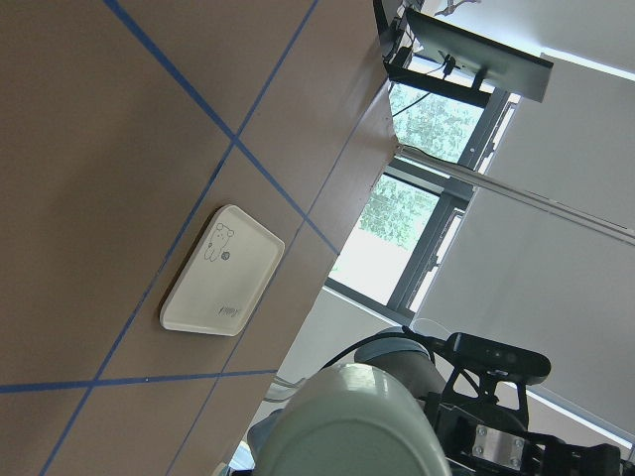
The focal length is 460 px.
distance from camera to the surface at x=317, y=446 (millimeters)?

About 136 millimeters.

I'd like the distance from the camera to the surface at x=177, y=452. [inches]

About 38.5 inches.

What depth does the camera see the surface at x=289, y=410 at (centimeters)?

About 14.7 centimeters.

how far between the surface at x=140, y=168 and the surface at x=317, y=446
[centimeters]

About 47.7 centimeters.

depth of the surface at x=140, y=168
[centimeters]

About 54.0 centimeters.

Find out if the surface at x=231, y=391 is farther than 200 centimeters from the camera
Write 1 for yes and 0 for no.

0

